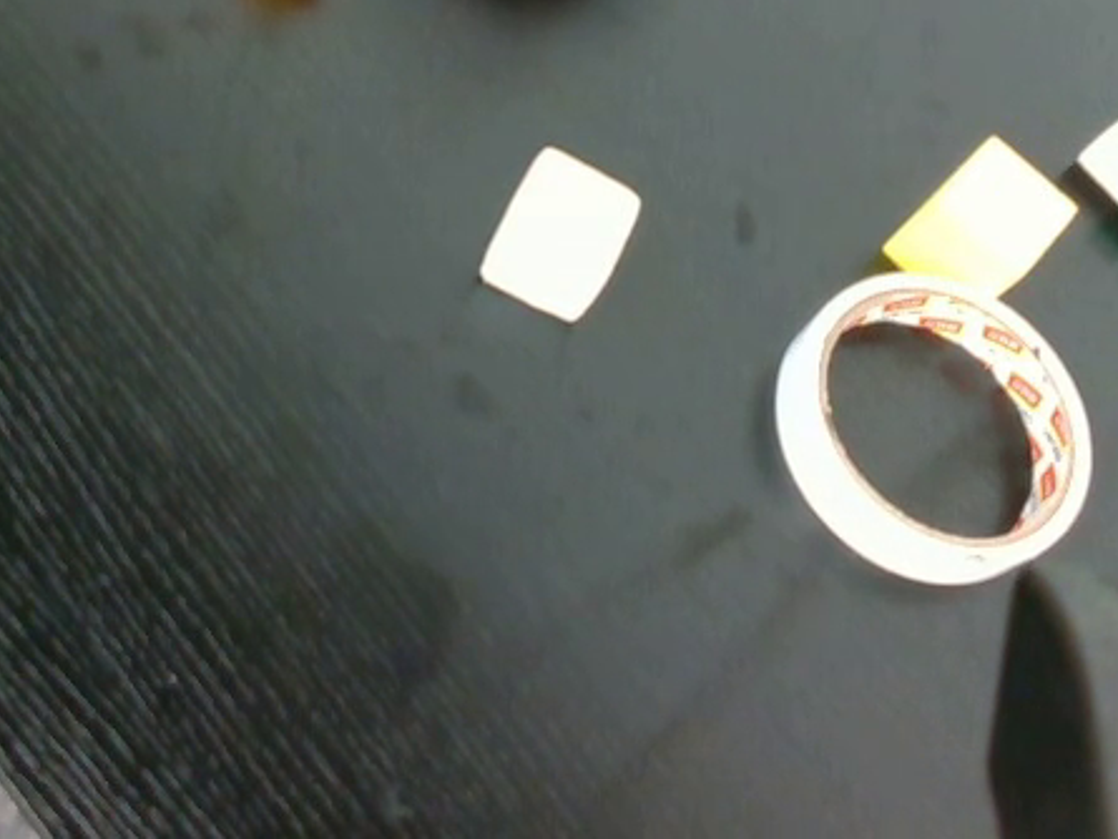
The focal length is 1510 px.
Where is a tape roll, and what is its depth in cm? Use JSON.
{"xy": [988, 330], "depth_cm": 49.7}
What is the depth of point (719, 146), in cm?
52.0
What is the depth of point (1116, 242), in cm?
54.9
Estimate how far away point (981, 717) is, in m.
0.446
